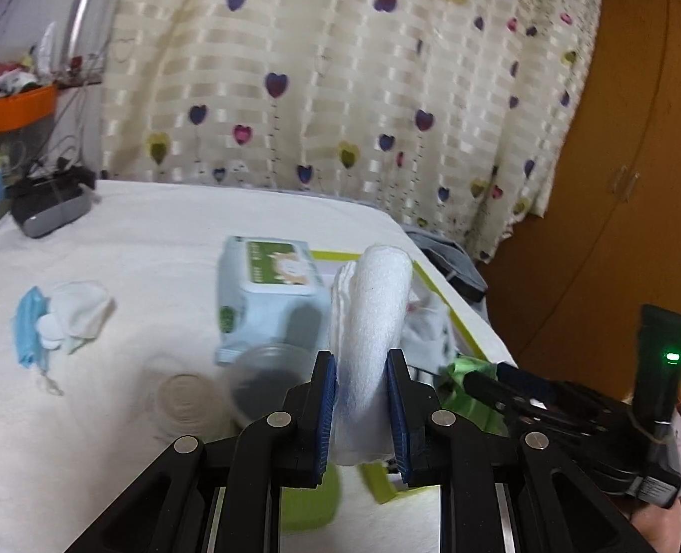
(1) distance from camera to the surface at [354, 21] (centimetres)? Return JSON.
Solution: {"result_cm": 52.4}
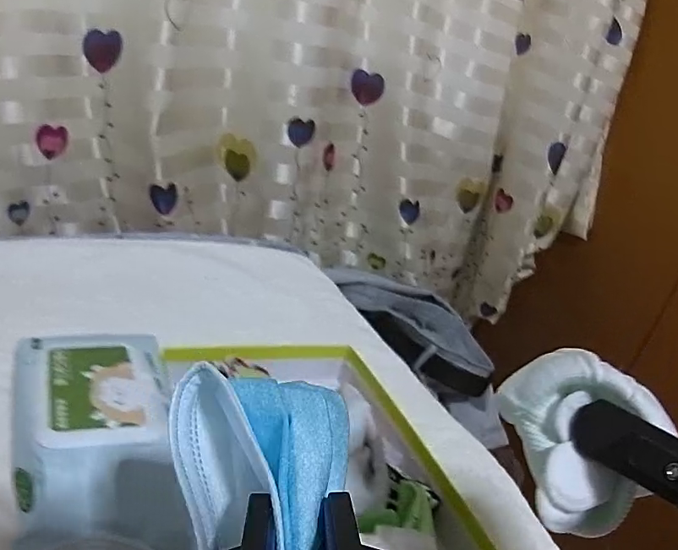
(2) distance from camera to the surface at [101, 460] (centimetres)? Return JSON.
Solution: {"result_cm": 20.2}
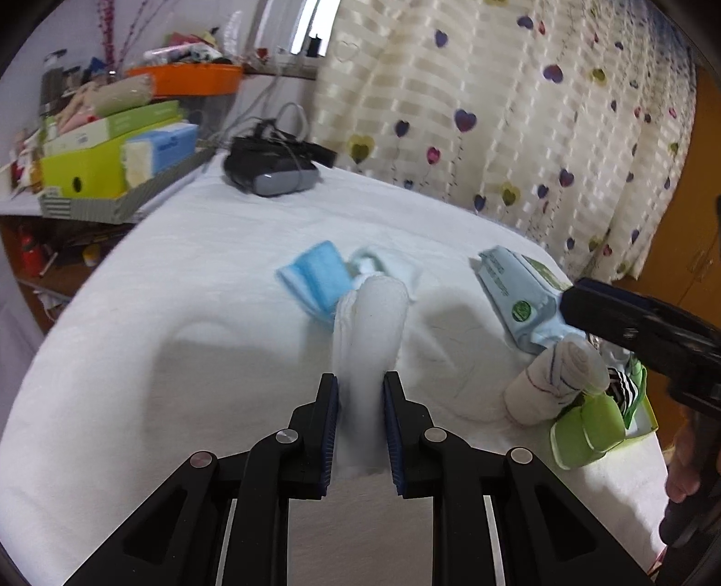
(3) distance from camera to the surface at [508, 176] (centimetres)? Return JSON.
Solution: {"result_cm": 70.5}
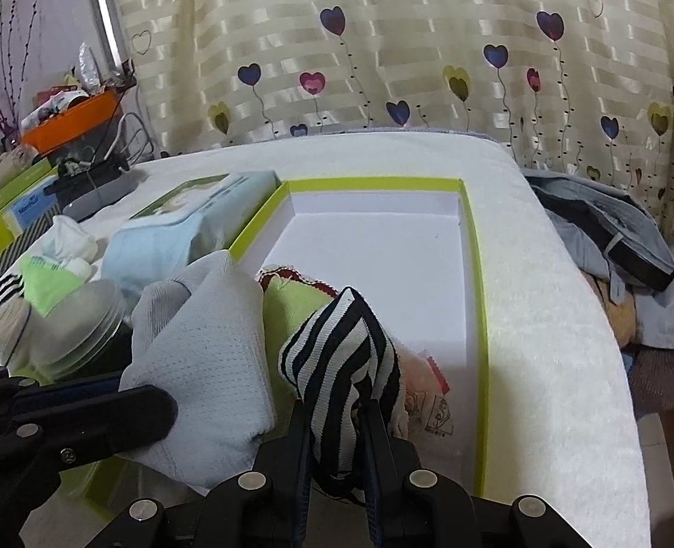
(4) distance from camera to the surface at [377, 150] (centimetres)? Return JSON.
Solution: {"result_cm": 43.4}
